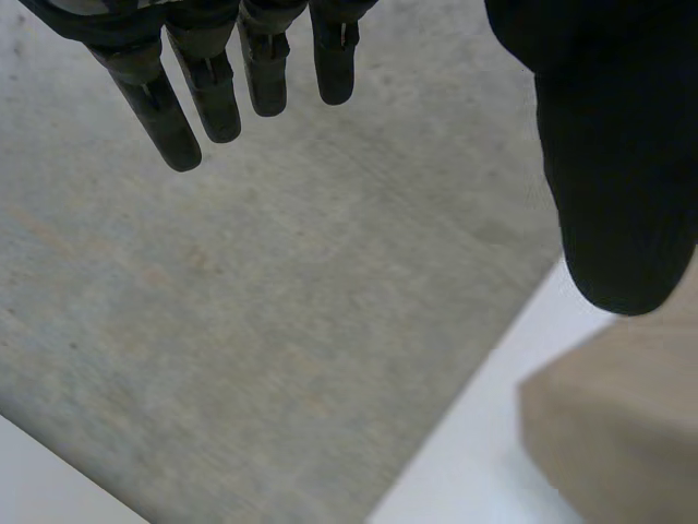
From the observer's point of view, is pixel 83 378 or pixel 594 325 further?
pixel 83 378

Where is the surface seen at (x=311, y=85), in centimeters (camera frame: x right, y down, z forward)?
(-5.4, -25.2, 59.9)

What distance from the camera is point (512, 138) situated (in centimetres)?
61.5

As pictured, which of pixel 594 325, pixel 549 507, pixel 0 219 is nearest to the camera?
pixel 549 507

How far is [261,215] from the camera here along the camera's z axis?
23.41 inches

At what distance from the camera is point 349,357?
60.0 centimetres

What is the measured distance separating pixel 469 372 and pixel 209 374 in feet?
1.195

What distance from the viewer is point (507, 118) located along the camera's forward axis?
61.5cm

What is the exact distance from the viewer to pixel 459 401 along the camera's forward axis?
1.961ft

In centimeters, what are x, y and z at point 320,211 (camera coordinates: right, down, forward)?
(-4.2, -7.6, 59.9)

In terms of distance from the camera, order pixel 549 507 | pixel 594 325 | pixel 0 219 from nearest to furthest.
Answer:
1. pixel 549 507
2. pixel 594 325
3. pixel 0 219

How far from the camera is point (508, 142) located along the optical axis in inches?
24.20

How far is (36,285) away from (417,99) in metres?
0.586

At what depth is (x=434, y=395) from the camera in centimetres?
60.6

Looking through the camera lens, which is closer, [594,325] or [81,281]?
[594,325]

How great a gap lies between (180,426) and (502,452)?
419mm

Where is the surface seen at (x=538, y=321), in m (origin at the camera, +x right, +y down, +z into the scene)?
(0.245, 0.073, 0.555)

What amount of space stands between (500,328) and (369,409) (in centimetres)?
22.0

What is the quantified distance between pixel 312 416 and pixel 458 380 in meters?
0.212

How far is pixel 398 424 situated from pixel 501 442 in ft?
0.590

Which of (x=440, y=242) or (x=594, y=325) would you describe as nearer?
(x=594, y=325)

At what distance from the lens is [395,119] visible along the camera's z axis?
1.988 feet

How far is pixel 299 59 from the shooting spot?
0.599 metres
